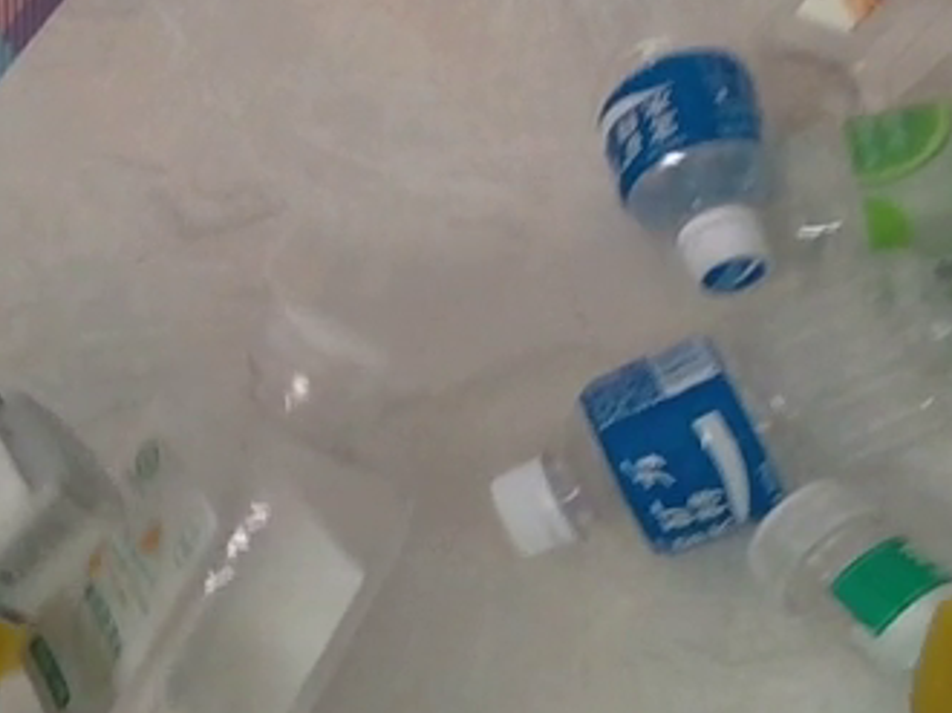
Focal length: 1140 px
In the camera image, does the white lid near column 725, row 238 fail to be on the gripper's left?
yes
In which direction, left or right, would the white lid travel across the frame if it were taken away from the middle?
right
